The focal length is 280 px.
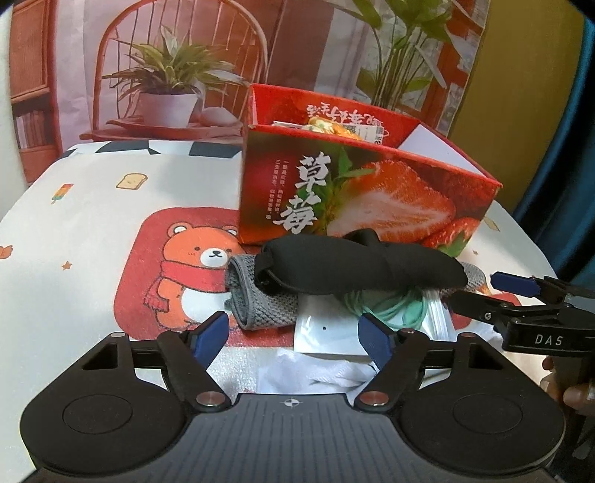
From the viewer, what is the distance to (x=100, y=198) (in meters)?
0.292

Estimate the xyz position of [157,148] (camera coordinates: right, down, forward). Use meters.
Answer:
(-0.237, -0.180, 0.424)

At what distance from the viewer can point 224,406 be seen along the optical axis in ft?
0.187

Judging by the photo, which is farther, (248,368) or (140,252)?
(140,252)

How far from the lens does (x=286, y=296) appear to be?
21.2 cm

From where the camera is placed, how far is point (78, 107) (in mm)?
448

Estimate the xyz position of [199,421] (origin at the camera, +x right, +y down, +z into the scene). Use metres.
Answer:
(-0.021, 0.038, 0.051)

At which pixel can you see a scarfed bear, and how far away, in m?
(193, 275), 0.240 m

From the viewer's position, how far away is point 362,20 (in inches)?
16.47

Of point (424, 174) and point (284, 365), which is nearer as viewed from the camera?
point (284, 365)

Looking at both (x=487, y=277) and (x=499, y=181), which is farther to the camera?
(x=499, y=181)

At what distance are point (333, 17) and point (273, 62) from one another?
0.165 metres

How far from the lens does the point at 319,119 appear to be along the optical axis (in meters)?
0.330

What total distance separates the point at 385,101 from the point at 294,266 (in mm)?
551

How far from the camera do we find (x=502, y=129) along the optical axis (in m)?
0.533

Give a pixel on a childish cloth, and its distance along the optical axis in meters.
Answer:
(93, 208), 0.277 meters

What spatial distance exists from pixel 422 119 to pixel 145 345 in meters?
0.722

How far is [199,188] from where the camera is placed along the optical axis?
0.342 meters

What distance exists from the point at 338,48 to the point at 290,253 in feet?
1.686
